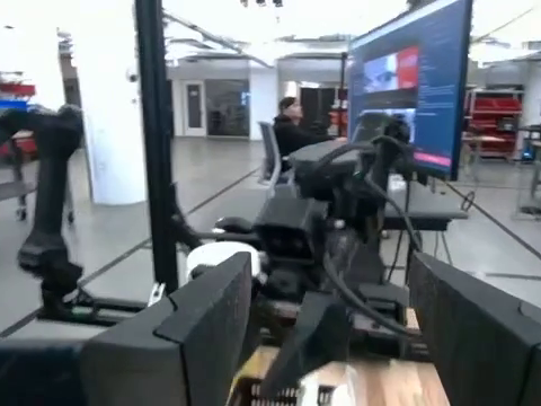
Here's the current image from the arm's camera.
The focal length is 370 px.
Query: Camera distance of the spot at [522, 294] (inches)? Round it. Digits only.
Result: 96
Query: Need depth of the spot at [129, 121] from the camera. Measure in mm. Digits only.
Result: 4188
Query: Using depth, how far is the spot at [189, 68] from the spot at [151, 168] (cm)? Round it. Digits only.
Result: 532
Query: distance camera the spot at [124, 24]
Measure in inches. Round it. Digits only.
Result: 156
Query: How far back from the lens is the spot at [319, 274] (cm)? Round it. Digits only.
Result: 29
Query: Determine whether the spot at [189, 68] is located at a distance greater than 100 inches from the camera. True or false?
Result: true
